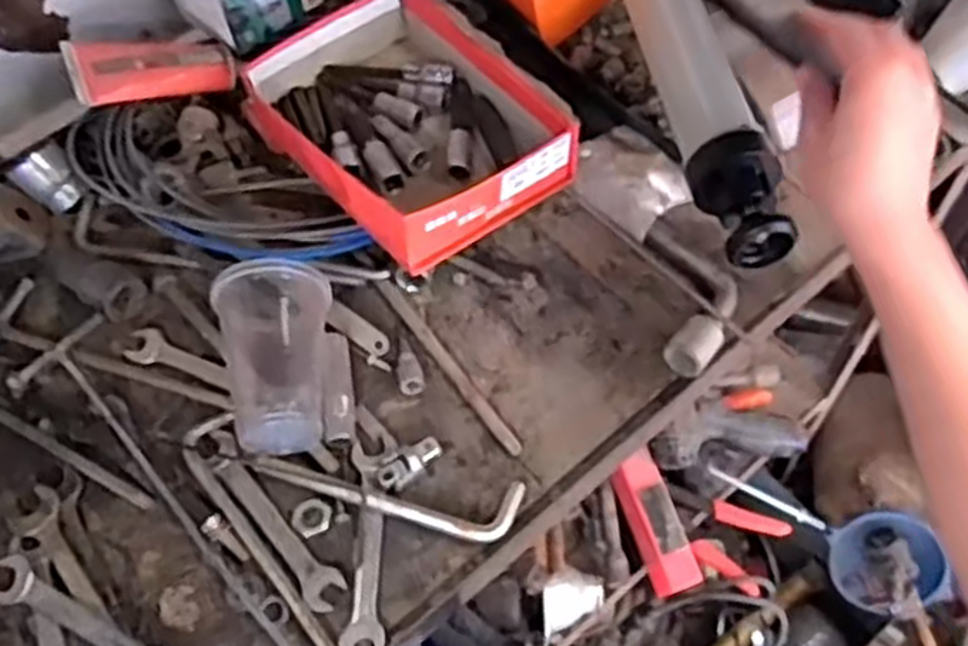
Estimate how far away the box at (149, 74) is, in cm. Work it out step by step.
Opposite edges: (68, 75), (235, 68)
Real size ~ 13.1 cm
Size in pixels = sqrt((235 - 68)**2 + (75 - 68)**2) = 167 px
Focal length ~ 950 px
Depth = focal length * real size / size in pixels = 950 * 13.1 / 167 = 74.5 cm
